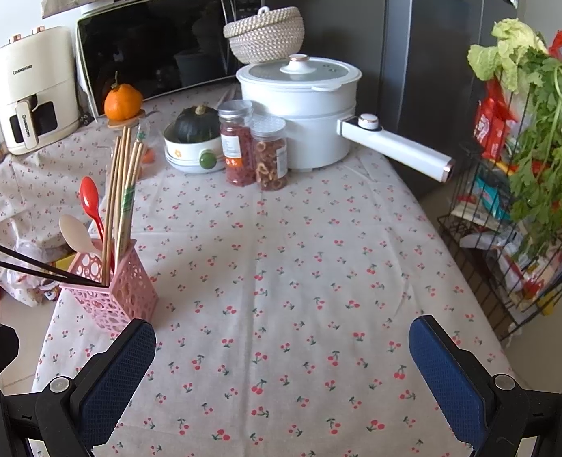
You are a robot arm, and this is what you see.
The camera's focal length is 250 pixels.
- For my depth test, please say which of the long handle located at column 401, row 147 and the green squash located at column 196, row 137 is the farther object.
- The green squash
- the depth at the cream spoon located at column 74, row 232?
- 11.4 inches
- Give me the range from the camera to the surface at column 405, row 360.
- 11.5 inches
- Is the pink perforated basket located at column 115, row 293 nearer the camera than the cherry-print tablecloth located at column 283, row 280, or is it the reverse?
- The pink perforated basket
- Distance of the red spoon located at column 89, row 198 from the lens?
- 11.3 inches
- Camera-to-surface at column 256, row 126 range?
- 18.5 inches
